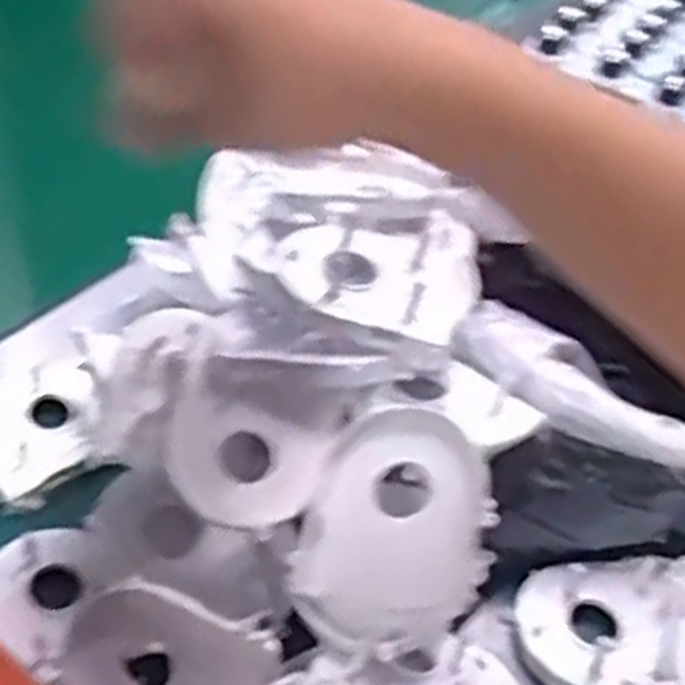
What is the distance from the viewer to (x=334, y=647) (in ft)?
1.328

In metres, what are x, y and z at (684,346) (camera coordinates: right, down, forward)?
(0.106, 0.002, 0.348)

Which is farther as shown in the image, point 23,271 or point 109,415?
point 23,271

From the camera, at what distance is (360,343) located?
44.6 centimetres

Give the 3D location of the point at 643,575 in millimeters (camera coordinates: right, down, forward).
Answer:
(133, 104, 487)

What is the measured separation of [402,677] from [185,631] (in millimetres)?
86

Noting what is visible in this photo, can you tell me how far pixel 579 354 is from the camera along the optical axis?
486 mm

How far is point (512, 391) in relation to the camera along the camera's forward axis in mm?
475

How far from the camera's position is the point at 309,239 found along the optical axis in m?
0.475

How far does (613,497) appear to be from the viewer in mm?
472

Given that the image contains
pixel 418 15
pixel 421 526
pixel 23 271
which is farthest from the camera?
pixel 23 271

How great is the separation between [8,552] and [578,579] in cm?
24.6

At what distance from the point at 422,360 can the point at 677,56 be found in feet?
1.508

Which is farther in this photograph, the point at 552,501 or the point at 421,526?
the point at 552,501

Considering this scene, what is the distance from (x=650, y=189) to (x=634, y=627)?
0.752ft

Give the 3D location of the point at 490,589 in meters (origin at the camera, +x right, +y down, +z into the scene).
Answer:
(0.067, 0.112, 0.491)

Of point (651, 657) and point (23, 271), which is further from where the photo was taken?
point (23, 271)

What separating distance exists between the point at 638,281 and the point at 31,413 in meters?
0.297

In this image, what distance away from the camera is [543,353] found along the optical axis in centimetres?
48.2

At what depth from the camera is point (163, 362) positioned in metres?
0.458

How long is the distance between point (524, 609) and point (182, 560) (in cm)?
15.0

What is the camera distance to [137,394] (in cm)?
45.4

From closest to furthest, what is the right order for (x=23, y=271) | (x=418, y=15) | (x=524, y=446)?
1. (x=418, y=15)
2. (x=524, y=446)
3. (x=23, y=271)
